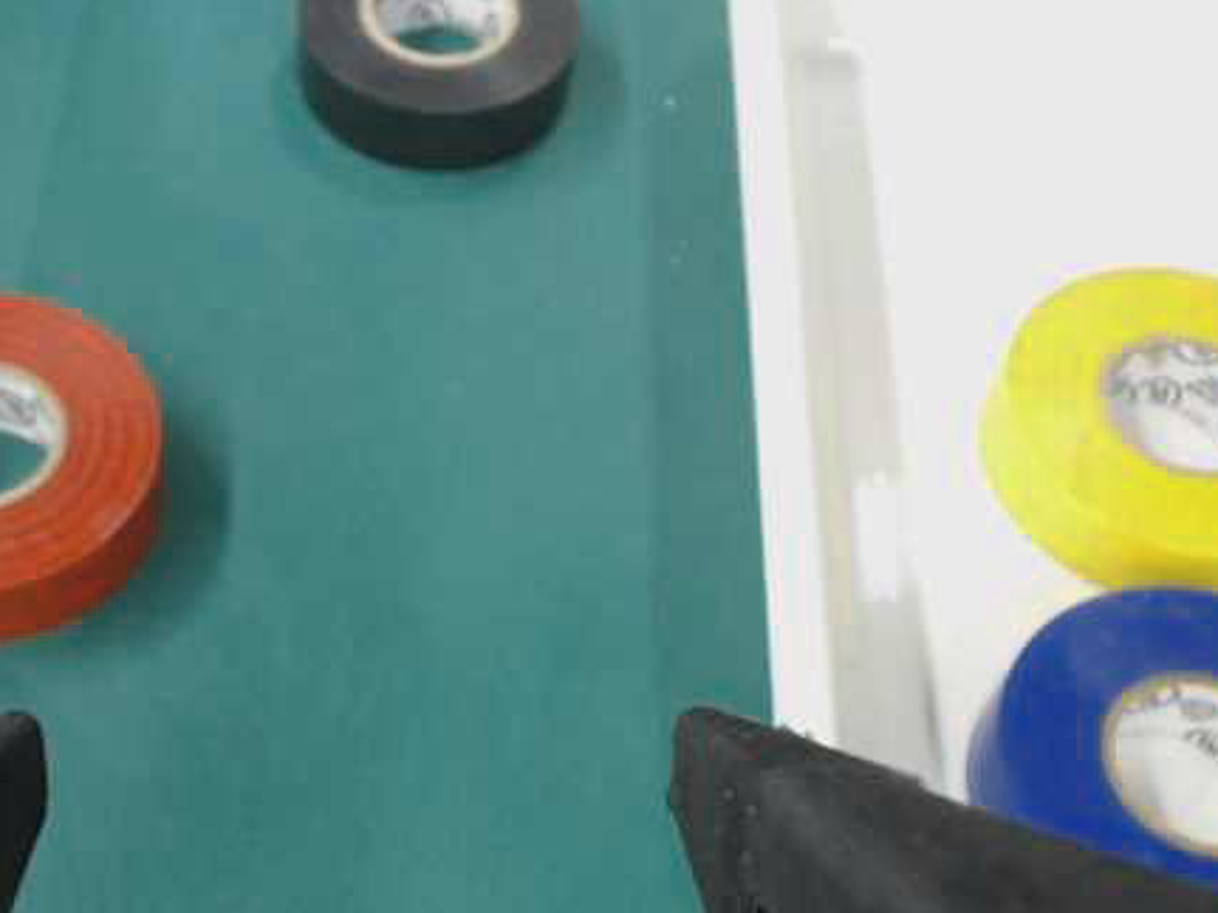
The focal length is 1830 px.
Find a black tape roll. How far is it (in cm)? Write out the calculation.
Location: (464, 105)
Endpoints: (306, 80), (566, 80)
Apparent span = 566 − 306 = 260 px
True span ≈ 5.9 cm
Distance = focal length × true span ÷ apparent span = 1830 × 5.9 ÷ 260 = 41.5 cm
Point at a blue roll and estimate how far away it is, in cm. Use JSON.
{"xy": [1143, 739], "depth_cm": 33.9}
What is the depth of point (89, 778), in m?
0.337
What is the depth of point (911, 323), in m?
0.401
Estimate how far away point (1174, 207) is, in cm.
42.4
